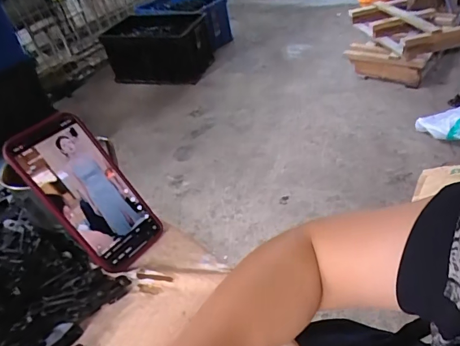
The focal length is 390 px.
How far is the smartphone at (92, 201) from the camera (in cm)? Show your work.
Opposite edges: (30, 127), (141, 255)
Physical size across the view ≈ 17.1 cm
Apparent size = √((141 − 30)² + (255 − 127)²) = 169 px
Depth = focal length × physical size ÷ apparent size = 390 × 17.1 ÷ 169 = 39.5 cm
